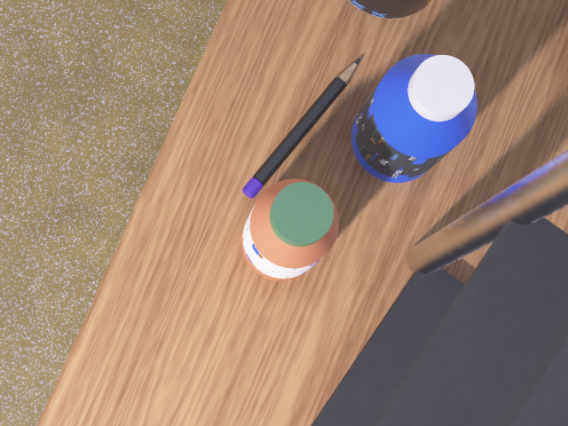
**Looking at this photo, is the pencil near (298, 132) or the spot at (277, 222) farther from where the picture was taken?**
pencil near (298, 132)

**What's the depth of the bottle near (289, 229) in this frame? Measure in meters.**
0.625

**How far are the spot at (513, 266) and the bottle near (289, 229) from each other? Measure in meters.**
0.130

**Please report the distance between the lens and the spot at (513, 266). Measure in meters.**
0.534

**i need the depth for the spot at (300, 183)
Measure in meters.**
0.629

